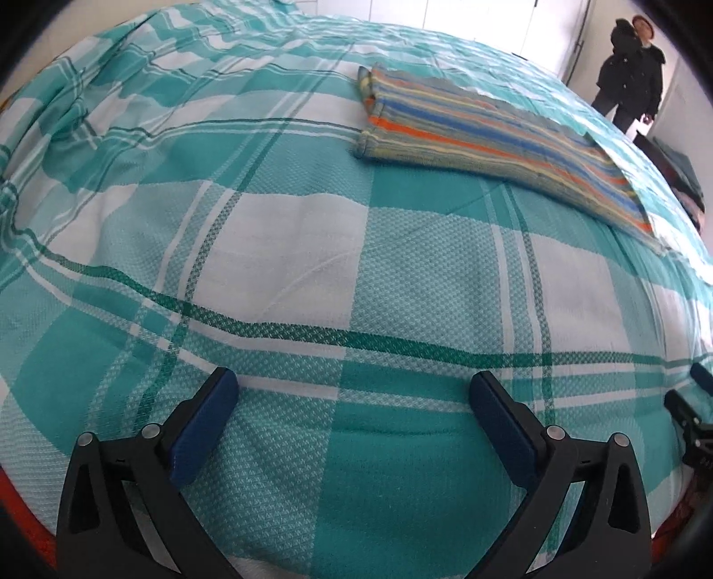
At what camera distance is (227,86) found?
0.810 ft

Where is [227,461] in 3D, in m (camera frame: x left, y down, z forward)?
(0.045, 0.059, 0.076)

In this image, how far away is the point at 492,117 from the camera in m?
0.251

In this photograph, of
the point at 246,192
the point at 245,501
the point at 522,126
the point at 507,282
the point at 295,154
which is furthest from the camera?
the point at 522,126

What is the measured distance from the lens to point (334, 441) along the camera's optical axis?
3.34 inches

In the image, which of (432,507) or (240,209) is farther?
(240,209)

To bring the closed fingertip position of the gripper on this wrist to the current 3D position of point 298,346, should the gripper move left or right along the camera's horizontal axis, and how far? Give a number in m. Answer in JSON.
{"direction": "left", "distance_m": 0.021}

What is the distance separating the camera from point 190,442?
62 mm

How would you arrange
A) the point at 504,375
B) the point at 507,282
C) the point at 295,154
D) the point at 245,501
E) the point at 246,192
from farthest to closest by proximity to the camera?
1. the point at 295,154
2. the point at 246,192
3. the point at 507,282
4. the point at 504,375
5. the point at 245,501

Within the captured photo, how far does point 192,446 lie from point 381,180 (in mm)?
160

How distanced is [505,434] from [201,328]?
0.389 feet

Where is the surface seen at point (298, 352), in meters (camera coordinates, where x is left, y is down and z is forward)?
(0.021, 0.021, 0.096)

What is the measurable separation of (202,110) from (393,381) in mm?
314

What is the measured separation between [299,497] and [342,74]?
0.415 meters

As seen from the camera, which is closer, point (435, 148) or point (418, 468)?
point (418, 468)

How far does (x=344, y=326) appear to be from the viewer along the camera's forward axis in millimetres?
102

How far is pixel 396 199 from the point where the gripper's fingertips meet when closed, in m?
0.091

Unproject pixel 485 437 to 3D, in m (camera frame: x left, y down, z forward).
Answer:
(-0.050, 0.055, 0.087)

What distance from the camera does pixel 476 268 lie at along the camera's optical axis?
0.123m

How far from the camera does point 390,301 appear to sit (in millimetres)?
109

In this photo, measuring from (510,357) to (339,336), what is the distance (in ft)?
0.236

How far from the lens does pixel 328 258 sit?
12.0cm

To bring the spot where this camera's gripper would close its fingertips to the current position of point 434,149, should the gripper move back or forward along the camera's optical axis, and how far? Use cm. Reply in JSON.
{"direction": "forward", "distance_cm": 4.7}

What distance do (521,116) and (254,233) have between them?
418 millimetres

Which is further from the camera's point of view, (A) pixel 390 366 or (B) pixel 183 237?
(B) pixel 183 237

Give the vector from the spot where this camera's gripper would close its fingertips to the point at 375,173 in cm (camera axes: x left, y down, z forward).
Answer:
(-1.2, -11.0, 2.8)

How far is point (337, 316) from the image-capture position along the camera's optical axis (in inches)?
4.10
